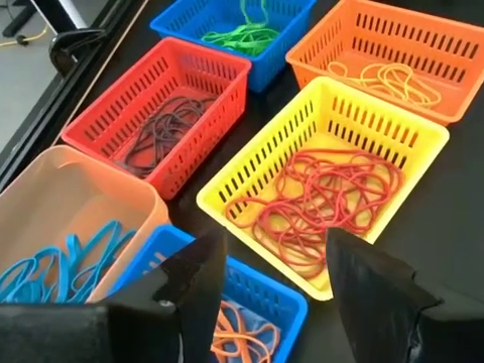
Reply with right or left: which side of the tan basket near <54, 218> is the orange basket near <396, 55> on in the image? Right.
To reach the red basket near <159, 111>, does the yellow basket near <327, 192> need to go left or right, judging by the image? Left.
With the yellow basket near <327, 192> as the fixed target, is the orange basket near <396, 55> moved down or up in the image? Down.
To bring the red basket near <159, 111> over to the yellow basket near <327, 192>, does the robot need to move it down or up in the image? Down.
Does forward motion of 0.22 metres put the gripper's fingertips on the far side of the point level with the yellow basket near <327, 192>? Return a boolean. True
Tell me whether the orange basket near <396, 55> needs to go down or up in the image to reach the tan basket near <54, 218>. Down.
